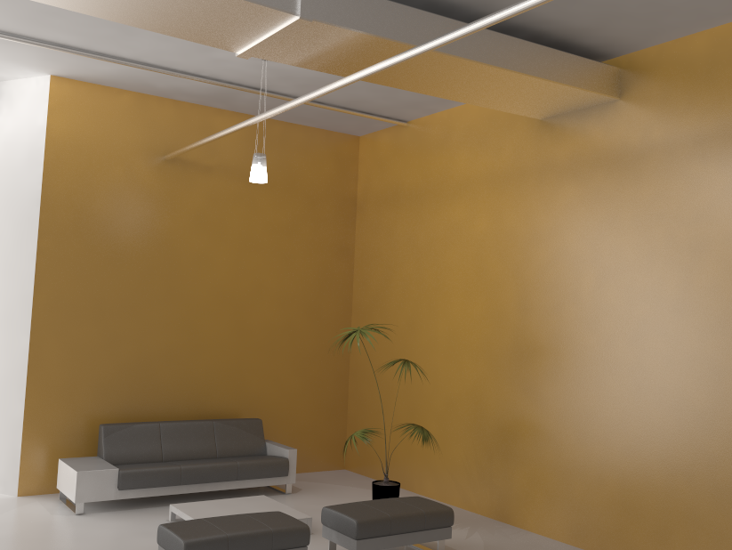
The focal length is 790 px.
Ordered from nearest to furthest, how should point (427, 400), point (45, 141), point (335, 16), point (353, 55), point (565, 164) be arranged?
point (335, 16) < point (353, 55) < point (565, 164) < point (45, 141) < point (427, 400)

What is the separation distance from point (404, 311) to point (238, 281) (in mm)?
2075

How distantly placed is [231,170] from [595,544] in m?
5.87

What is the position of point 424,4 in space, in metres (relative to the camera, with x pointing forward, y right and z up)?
(6.20, 0.47, 2.15)

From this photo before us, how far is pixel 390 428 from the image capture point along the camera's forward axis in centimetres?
978

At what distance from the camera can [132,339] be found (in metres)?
9.02

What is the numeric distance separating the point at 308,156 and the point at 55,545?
5.61m

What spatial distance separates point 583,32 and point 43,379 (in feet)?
21.2

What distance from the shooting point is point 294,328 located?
10.2m

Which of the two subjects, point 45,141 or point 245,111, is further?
point 245,111

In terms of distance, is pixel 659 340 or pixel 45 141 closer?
pixel 659 340

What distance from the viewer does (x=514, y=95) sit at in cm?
711

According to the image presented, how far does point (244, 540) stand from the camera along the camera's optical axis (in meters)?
5.75

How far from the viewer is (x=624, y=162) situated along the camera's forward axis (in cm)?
707

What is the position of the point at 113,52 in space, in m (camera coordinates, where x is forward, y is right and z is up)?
(7.72, -2.48, 2.19)

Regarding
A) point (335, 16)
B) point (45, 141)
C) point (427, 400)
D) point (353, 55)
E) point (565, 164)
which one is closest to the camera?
point (335, 16)

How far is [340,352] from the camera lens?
10.6 m

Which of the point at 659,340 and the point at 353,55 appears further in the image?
the point at 659,340

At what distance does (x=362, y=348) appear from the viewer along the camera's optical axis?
1041 centimetres

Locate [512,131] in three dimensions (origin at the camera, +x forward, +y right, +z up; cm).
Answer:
(831, 156, 152)

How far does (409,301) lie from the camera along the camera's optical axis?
9.61 m

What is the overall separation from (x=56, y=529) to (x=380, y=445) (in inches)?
159

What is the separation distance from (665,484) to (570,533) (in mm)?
1188
